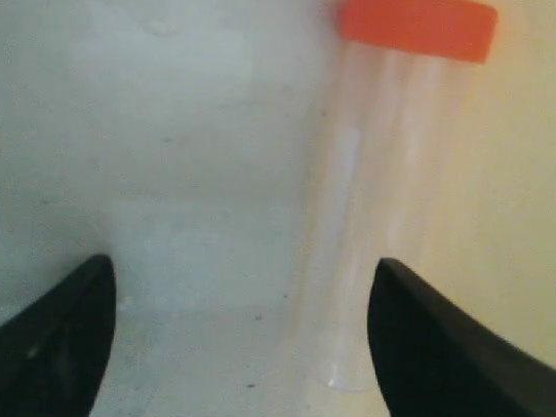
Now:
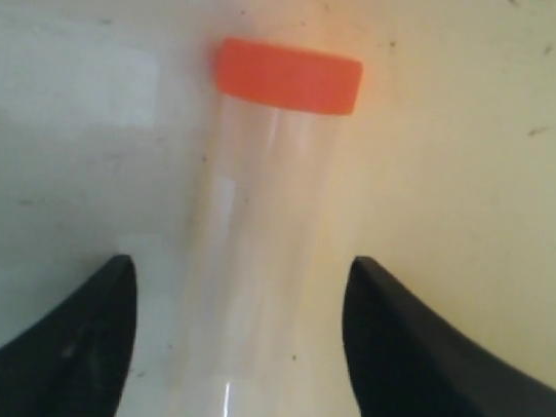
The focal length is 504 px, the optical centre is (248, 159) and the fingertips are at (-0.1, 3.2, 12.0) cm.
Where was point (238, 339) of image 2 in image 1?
[352, 296]
